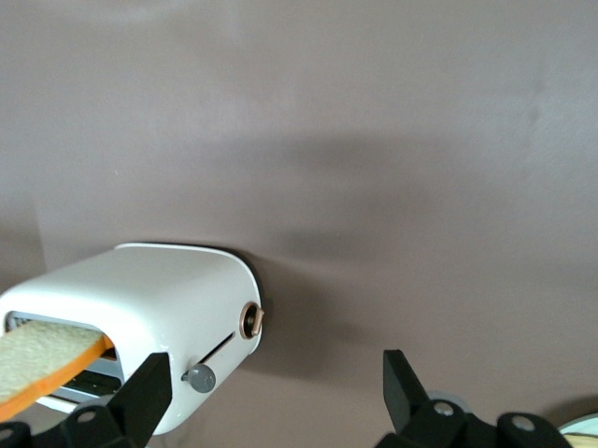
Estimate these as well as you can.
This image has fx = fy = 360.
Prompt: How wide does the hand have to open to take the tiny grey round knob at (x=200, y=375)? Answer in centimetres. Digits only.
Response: 2.4

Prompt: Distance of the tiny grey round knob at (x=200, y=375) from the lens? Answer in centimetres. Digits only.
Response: 29.1

